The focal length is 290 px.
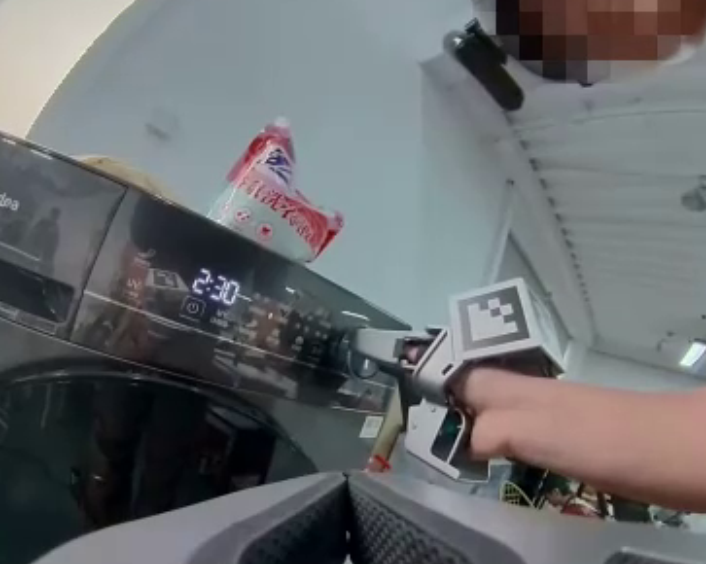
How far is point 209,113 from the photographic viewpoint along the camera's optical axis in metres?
0.92

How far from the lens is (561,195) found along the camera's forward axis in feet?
7.53

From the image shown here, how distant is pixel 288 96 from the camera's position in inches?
42.80

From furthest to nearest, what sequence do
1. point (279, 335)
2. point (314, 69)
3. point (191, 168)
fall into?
point (314, 69), point (191, 168), point (279, 335)

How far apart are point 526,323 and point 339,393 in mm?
224

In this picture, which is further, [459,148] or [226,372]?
[459,148]

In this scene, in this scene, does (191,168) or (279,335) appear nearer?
(279,335)

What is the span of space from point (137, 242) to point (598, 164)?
8.805 feet

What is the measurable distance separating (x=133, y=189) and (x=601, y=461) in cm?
38.5

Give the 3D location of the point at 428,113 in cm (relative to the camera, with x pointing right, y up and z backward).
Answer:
(42.5, 96.4, -157.7)

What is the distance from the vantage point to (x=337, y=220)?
1.651 feet

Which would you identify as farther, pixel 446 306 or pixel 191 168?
pixel 446 306

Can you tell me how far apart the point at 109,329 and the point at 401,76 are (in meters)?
1.75

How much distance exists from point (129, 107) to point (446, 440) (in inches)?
46.72

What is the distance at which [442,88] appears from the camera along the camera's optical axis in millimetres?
1646

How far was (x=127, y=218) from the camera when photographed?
202mm

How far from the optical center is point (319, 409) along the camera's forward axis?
31.5 cm

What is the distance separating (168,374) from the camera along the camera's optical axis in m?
0.22

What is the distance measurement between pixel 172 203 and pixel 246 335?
0.13 m

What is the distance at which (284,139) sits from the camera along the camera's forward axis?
455 mm

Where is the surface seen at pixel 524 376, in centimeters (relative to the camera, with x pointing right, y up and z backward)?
(12.1, -6.3, -18.2)

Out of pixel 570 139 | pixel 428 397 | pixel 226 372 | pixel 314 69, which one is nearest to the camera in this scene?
pixel 428 397

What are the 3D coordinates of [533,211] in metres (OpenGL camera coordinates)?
(1.554, 0.657, -2.341)
